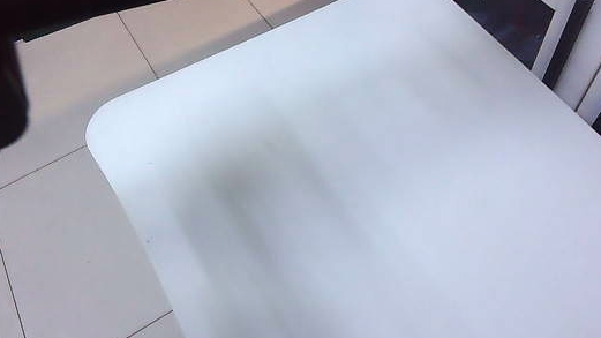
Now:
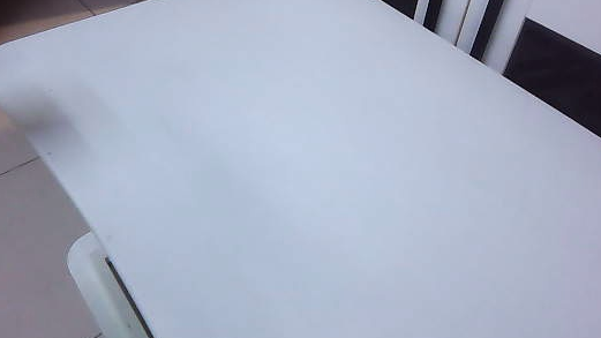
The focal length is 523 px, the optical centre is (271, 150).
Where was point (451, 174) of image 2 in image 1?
[543, 305]
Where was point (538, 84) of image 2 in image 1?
out of view
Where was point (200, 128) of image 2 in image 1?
[283, 219]
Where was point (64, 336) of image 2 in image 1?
hidden
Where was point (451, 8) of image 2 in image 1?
[579, 63]
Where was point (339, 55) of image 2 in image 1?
[437, 127]
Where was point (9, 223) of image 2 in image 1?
hidden
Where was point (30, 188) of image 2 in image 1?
hidden
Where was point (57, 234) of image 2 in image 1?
hidden
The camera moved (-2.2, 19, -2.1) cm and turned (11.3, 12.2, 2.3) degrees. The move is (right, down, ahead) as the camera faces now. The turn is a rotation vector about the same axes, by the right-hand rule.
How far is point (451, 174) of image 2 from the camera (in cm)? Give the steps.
In image 1: (543, 305)
Lens distortion: small
Corrected for the turn = (543, 305) rotated by (-11.3, -12.2, -2.3) degrees = (436, 397)
Disparity in y = 397 - 174 = 223 px
Pixels from centre = 397 - 150 = 247 px
Depth = (focal length · move down - pixels from centre · move ahead) / disparity = (523 · 19 - 247 · (-2.1)) / 223 = (9937 - (-518.7)) / 223 = 10455.7 / 223 = 46.9 cm
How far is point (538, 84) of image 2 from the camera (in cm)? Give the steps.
In image 1: out of view, so can't triangulate
Depth by eye ≈ 60.2 cm
